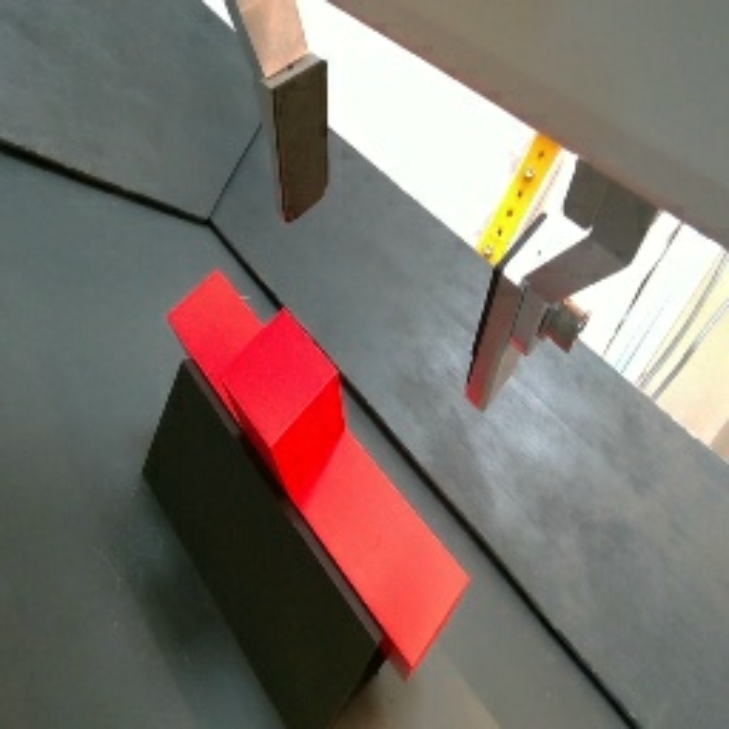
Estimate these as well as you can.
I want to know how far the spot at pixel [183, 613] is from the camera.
17.2 cm.
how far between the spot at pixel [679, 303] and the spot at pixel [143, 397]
51.3 cm.
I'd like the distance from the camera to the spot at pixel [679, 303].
46.6 cm.
